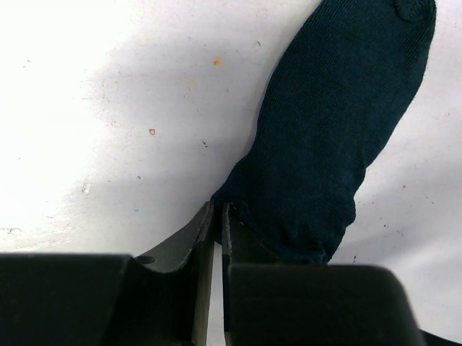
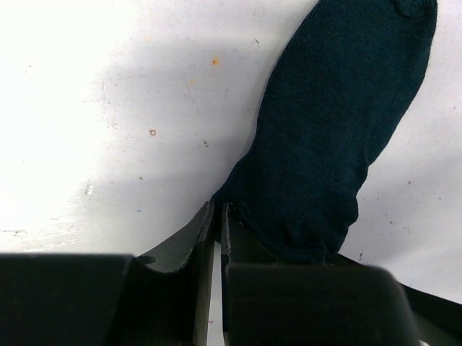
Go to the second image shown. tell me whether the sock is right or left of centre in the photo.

right

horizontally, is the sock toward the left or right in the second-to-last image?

right

